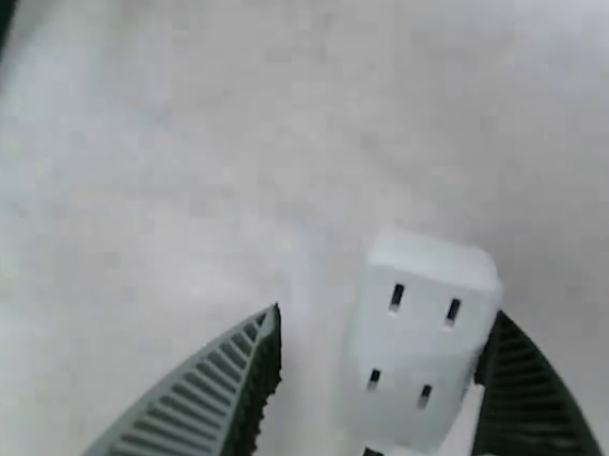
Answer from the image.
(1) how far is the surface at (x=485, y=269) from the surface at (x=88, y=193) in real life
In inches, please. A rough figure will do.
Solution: 4 inches
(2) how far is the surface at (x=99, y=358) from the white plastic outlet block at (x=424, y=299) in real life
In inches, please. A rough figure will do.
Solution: 4 inches
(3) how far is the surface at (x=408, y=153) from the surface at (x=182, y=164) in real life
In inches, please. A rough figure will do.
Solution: 2 inches
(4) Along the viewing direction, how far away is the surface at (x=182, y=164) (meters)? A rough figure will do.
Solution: 0.11 meters
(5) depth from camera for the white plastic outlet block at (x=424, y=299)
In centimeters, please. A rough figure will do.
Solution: 10 centimeters
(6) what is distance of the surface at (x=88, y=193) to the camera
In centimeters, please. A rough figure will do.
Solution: 12 centimeters
